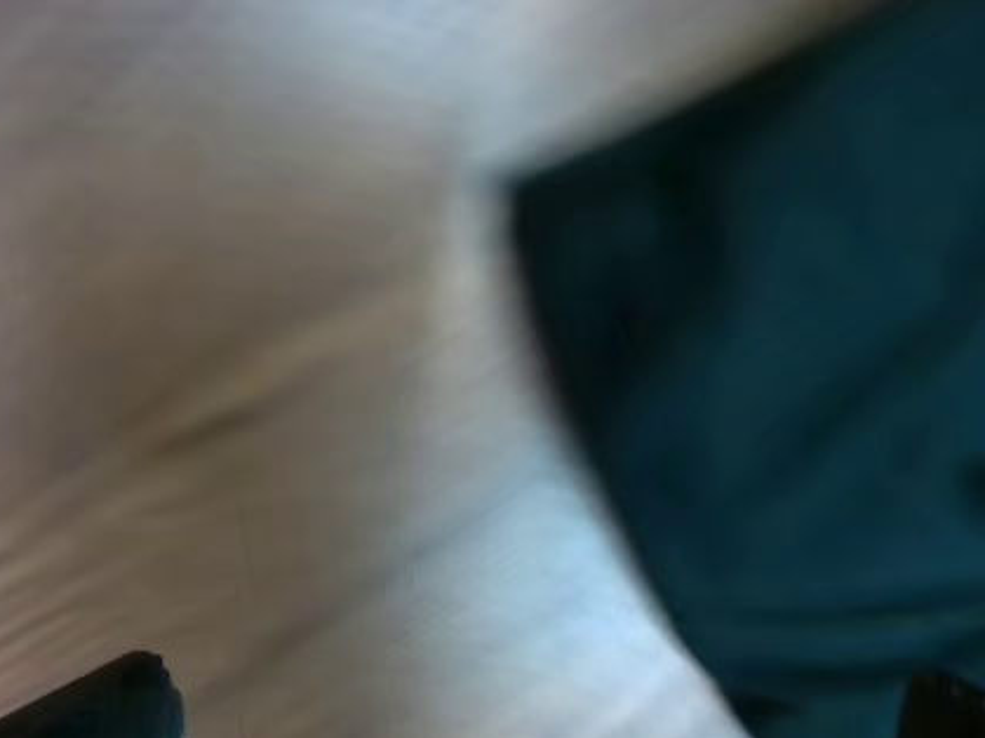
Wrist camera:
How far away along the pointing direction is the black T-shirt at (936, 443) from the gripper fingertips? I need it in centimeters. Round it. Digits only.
15

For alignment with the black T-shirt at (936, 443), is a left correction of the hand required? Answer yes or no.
No

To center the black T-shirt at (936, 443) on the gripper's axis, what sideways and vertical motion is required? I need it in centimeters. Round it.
right by 13, then down by 4

